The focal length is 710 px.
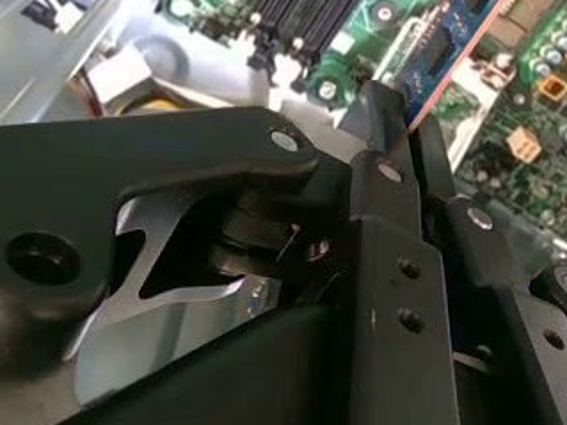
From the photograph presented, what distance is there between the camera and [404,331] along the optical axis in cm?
8.0

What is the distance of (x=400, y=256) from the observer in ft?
0.304

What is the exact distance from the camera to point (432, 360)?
3.04 inches

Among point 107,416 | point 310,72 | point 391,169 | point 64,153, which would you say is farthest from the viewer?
point 310,72

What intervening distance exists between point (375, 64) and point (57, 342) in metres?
0.250

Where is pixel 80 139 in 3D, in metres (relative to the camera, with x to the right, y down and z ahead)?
(-0.025, -0.009, 0.090)

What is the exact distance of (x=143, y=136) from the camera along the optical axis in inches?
3.74

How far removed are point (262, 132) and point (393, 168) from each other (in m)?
0.026

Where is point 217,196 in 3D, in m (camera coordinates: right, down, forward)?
(-0.009, -0.002, 0.103)

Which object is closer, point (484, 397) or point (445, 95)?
point (484, 397)

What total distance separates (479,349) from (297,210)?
0.034m

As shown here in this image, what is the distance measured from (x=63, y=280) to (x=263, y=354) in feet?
0.073

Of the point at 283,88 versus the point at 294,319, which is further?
the point at 283,88

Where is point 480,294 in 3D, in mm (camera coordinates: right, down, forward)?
(28, 12, 99)

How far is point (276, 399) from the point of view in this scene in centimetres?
7.4

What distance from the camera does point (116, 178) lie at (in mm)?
86

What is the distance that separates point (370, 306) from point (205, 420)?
0.074 ft

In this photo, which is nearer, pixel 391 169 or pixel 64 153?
pixel 64 153

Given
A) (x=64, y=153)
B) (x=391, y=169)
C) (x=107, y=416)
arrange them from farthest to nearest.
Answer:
(x=391, y=169)
(x=64, y=153)
(x=107, y=416)

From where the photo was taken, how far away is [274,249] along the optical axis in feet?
0.367

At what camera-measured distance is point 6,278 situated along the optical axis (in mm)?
69

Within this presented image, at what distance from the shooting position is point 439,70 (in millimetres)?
153

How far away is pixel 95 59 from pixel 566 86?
19.9 centimetres
